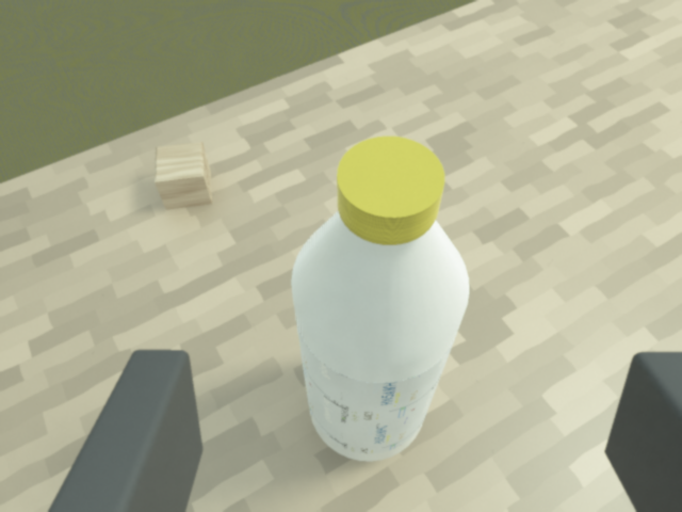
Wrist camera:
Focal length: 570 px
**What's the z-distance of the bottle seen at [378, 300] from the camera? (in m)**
Estimated at 0.175 m.

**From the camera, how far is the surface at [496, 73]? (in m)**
Roughly 0.463 m.

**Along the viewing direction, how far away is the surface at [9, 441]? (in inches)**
11.8 in.

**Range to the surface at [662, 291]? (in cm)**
It's roughly 34.9 cm from the lens.

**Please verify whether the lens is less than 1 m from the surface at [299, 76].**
Yes

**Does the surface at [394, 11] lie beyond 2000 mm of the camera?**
No

